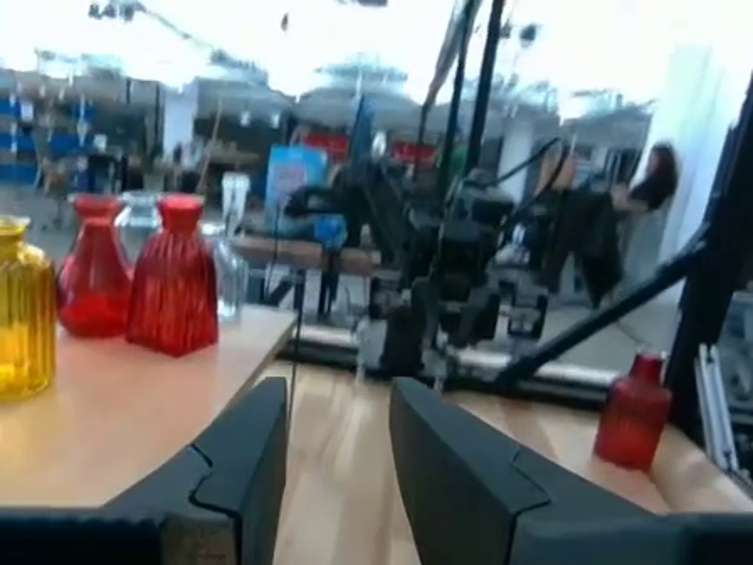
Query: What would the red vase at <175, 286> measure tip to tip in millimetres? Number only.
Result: 114
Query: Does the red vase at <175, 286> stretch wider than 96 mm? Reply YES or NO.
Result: NO
